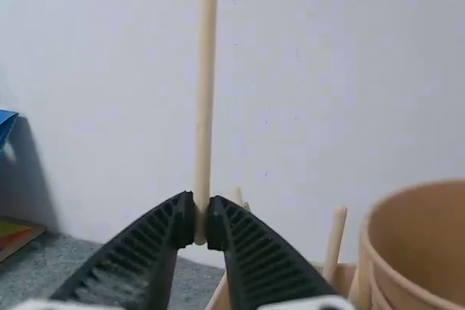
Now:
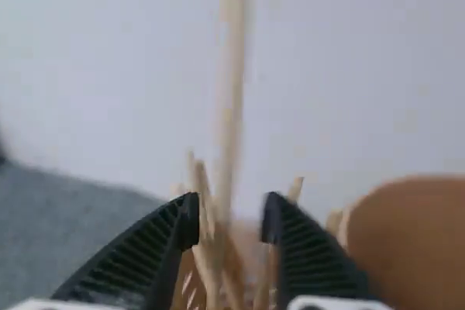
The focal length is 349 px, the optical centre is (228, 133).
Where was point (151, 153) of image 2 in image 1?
hidden
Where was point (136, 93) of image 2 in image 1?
[180, 164]
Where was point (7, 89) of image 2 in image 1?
[66, 169]
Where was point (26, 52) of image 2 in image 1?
[86, 135]
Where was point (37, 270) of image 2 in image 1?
out of view
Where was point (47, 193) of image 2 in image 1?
hidden
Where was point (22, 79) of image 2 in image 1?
[80, 159]
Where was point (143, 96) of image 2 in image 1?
[186, 167]
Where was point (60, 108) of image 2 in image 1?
[112, 183]
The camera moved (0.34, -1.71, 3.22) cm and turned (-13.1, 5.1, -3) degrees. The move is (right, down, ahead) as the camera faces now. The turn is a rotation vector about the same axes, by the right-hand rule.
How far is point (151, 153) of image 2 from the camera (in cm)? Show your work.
Match in image 1: hidden, so can't triangulate
Depth by eye ≈ 38.4 cm
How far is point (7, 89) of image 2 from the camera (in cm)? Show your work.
Match in image 1: (66, 169)
Lens distortion: small
With the camera's turn undone = (66, 169) rotated by (13.1, -5.1, 3) degrees = (26, 79)
Parallax in x = 26 - 7 = 19 px
Pixels from centre = 26 - 228 = -202 px
Depth = (focal length * move right - pixels from centre * move ahead) / parallax = (349 * 0.34 - (-202) * 3.22) / 19 = (118.66 - (-650.44)) / 19 = 769.1 / 19 = 40.5 cm
